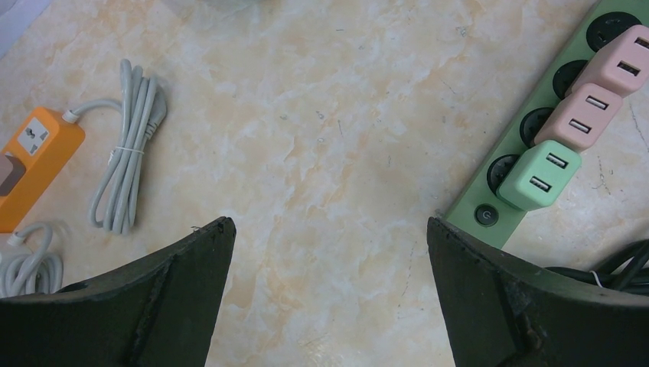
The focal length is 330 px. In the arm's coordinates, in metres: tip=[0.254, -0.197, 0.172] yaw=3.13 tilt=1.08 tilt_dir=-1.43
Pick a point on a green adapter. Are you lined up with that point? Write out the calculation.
Green adapter: pixel (542, 174)
Going straight down, the gripper lands at: (375, 237)
Error right in the image ≈ 0.115 m
Error up in the image ≈ 0.036 m
Image right, in the arm's axes = (cos(yaw), sin(yaw)) = (cos(3.13), sin(3.13)) = (-1.000, 0.012)
Image up, in the arm's axes = (-sin(yaw), cos(yaw)) = (-0.012, -1.000)
Move = error right * image right + error up * image up = 0.115 * (-1.000, 0.012) + 0.036 * (-0.012, -1.000) = (-0.115, -0.035) m
New position = tip + move = (0.254, -0.197) + (-0.115, -0.035) = (0.139, -0.232) m
Distance to move = sqrt((-0.115)^2 + (-0.035)^2) = 0.120 m
Lined up (within 0.02 m)? 0.120 >= 0.02, so no
